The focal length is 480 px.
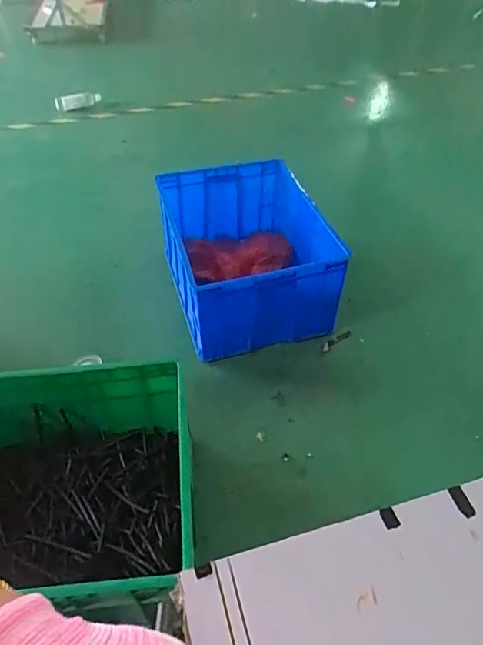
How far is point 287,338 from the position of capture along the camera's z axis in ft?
4.357

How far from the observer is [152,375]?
973mm

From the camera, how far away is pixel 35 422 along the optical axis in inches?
41.30

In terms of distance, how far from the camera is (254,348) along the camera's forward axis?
1.339m

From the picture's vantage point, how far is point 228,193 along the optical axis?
1513mm

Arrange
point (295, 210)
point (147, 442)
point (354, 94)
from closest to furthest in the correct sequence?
point (147, 442) → point (295, 210) → point (354, 94)

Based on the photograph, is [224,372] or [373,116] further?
[373,116]

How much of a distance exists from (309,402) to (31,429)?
654mm

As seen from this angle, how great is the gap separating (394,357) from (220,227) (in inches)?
28.64

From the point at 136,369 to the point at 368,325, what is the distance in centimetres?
67.9

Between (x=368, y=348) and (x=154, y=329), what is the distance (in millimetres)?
631

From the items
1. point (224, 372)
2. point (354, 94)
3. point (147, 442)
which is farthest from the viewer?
point (354, 94)

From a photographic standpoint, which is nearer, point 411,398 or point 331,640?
point 331,640

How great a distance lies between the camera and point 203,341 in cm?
130.7

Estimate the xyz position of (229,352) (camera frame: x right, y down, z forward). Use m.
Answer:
(-0.033, 0.082, 1.328)

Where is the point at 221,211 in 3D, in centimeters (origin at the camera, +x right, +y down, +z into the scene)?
(-6.4, -36.3, 157.2)

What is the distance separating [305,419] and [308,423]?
0.58 inches

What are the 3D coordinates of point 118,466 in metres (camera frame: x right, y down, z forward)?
(-0.258, 0.304, 1.015)

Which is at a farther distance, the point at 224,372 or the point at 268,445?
the point at 224,372

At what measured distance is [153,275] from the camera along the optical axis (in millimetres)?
1450

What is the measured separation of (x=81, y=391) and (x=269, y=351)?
21.03 inches

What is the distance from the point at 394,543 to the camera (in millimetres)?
507

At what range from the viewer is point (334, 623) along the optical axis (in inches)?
19.27
